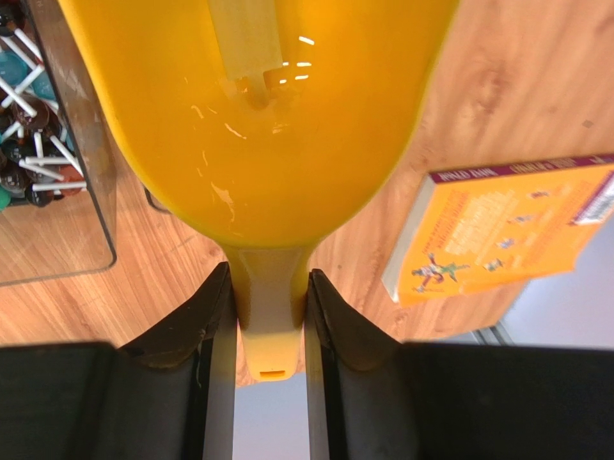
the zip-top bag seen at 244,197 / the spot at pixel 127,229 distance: No zip-top bag visible.
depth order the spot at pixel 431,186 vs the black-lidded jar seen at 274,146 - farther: Black-lidded jar not found.
the orange book seen at 515,220 depth value: 0.35 metres.
the spot at pixel 570,143 vs the spot at pixel 576,323 closest: The spot at pixel 570,143.
the spot at pixel 348,336 depth estimate: 0.08 metres.
